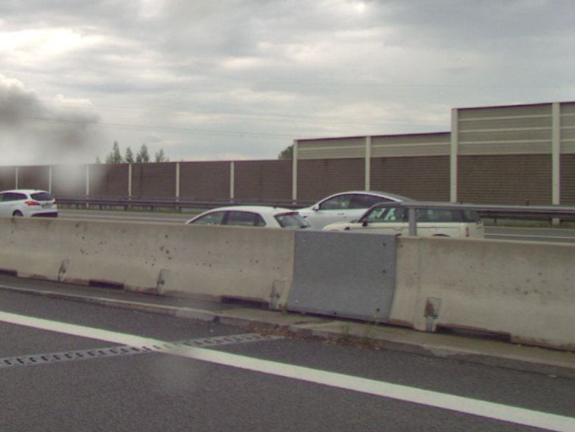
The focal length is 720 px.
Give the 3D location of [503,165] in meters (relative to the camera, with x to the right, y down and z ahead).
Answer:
(8.78, -2.14, 32.94)

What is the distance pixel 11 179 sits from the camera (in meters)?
51.0

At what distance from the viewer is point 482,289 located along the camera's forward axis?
672cm

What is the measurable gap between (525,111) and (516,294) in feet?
90.6

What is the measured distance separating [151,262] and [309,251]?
1997 mm

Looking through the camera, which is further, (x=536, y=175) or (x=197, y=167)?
(x=197, y=167)

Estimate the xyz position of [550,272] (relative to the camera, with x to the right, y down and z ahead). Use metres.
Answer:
(2.05, 0.42, 6.48)

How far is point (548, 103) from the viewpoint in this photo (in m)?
32.1

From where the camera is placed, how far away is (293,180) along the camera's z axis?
38.2m

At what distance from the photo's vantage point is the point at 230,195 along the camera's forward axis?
4038 centimetres

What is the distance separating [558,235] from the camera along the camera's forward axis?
21.5ft

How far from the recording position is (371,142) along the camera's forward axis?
36.1 meters

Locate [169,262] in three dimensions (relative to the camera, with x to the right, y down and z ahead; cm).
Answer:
(-137, 53, 828)

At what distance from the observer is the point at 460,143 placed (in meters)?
34.0

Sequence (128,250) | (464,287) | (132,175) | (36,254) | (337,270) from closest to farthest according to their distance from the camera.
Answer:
(464,287)
(337,270)
(128,250)
(36,254)
(132,175)

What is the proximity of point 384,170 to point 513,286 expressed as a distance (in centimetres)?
2918

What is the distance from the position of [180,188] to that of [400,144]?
43.8 feet

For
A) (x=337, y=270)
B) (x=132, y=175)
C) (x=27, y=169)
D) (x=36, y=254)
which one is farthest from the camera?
(x=27, y=169)

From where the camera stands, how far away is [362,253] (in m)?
7.27

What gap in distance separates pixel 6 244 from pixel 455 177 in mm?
26758

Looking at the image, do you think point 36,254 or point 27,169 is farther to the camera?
point 27,169

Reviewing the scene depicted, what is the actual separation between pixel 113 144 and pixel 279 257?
65150mm

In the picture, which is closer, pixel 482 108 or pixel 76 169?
pixel 482 108
